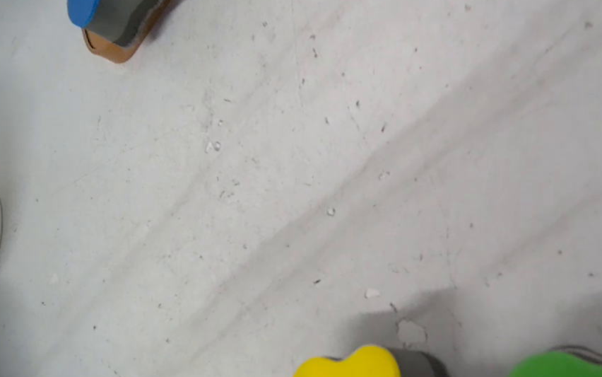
The spot at (574, 179) vs the spot at (95, 79), which is nearer the lens?
A: the spot at (574, 179)
B: the spot at (95, 79)
A
Tell me the distance from the viewpoint to the spot at (56, 19).
A: 12.0 in
B: 20.5 in
A
Give an estimate of the distance between the spot at (521, 307) and the spot at (574, 179).
A: 1.2 in
B: 3.4 in
C: 2.0 in
D: 0.7 in
A
Distance of the spot at (168, 42) relative to the spot at (47, 334)?
A: 3.4 in
B: 5.7 in
B
Please tell me the depth of the spot at (47, 334) as seen from the camera.
A: 6.6 in
B: 15.0 in
C: 10.0 in
D: 4.4 in
C
